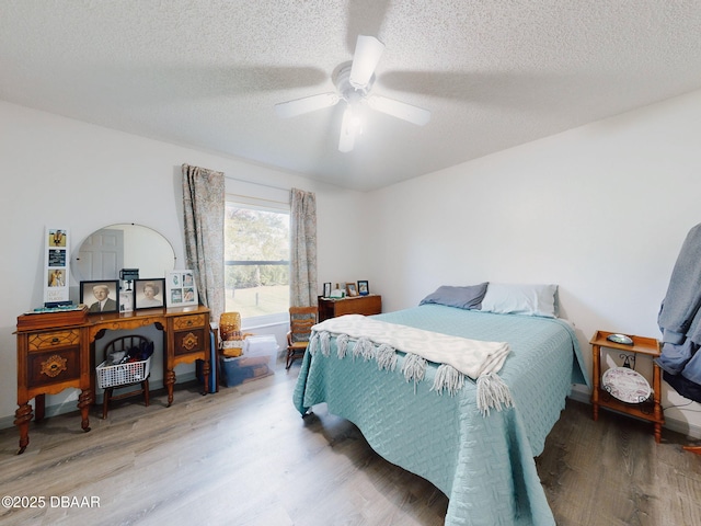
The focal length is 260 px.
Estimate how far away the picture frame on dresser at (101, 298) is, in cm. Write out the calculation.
Endpoints: (79, 296), (119, 296)
Real size ~ 34.7 cm
Size in pixels = 119 - 79 = 40 px
Distance = focal length * real size / size in pixels = 260 * 34.7 / 40 = 225.6 cm
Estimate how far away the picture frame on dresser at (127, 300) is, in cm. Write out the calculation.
Endpoints: (126, 290), (126, 312)
Real size ~ 20.1 cm
Size in pixels = 312 - 290 = 22 px
Distance = focal length * real size / size in pixels = 260 * 20.1 / 22 = 237.5 cm
